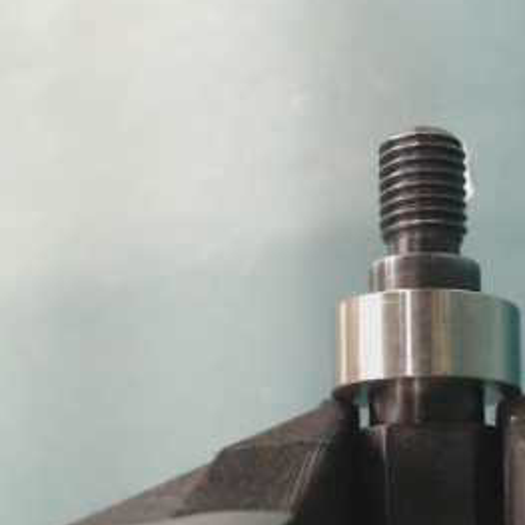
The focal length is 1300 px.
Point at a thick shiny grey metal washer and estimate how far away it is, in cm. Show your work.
Position in the image: (408, 332)
Opposite edges: (338, 344), (518, 337)
Size in the image = sqrt((518 - 338)**2 + (344 - 337)**2) = 180 px
Real size ~ 2.2 cm
Distance from the camera = focal length * real size / size in the image = 1300 * 2.2 / 180 = 15.9 cm
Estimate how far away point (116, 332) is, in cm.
27.9
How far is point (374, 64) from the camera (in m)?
0.31
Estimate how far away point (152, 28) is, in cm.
32.0
